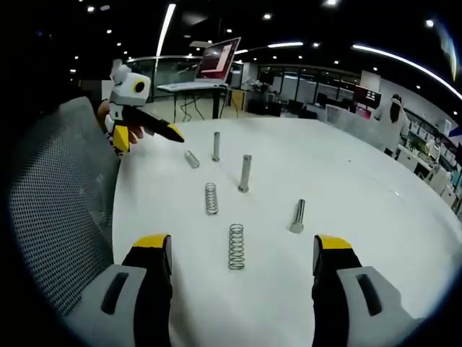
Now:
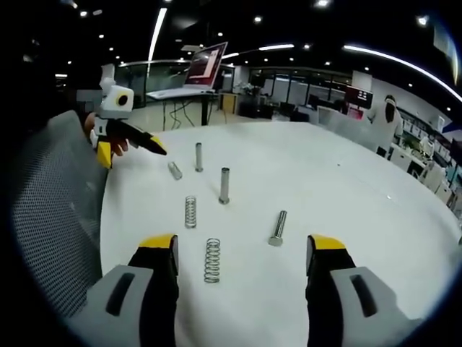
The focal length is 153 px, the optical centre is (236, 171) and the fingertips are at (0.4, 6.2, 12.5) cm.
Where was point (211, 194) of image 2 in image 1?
[230, 183]
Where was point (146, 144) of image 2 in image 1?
[162, 132]
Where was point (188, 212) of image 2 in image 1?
[209, 199]
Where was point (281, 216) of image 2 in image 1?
[300, 204]
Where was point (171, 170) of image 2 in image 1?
[187, 158]
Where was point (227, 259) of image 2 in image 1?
[251, 245]
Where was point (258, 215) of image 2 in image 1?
[278, 203]
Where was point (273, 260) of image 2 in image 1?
[292, 248]
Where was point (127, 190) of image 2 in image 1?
[141, 178]
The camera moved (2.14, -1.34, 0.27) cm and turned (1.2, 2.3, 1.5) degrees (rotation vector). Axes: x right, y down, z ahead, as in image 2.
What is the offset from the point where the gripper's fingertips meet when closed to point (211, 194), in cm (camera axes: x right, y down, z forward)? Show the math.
Match in image 1: (230, 183)
Lens distortion: small
Without the rotation = (230, 183) rotated by (-1.2, -2.3, -1.5) degrees = (224, 186)
Shift in x = 224 - 211 = 13 px
Pixels from centre = 224 - 236 = -12 px
Depth = (focal length * move right - pixels from centre * move ahead) / shift = (153 * 2.14 - (-12) * 0.27) / 13 = (327.42 - (-3.24)) / 13 = 330.66 / 13 = 25.4 cm
Right of the camera = (x - centre x) * depth / focal length = (211 - 236) * 25.4 / 153 = -4.2 cm
Down from the camera = (y - centre y) * depth / focal length = (194 - 171) * 25.4 / 153 = 3.8 cm
Offset = (right, down, depth) - fingertips = (-4.2, 3.8, 25.4) - (0.4, 6.2, 12.5) = (-4.6, -2.4, 12.9) cm
Between the fingers? no
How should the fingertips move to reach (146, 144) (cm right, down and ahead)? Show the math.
Match in image 1: (162, 132)
Lens distortion: too large to triangulate
Estimated depth ~ 25.8 cm
Right of the camera ~ -17.6 cm
Down from the camera ~ -5.2 cm
Offset = (right, down, depth) - fingertips = (-17.6, -5.2, 25.8) - (0.4, 6.2, 12.5) = (-18.0, -11.4, 13.3) cm
Between the fingers? no
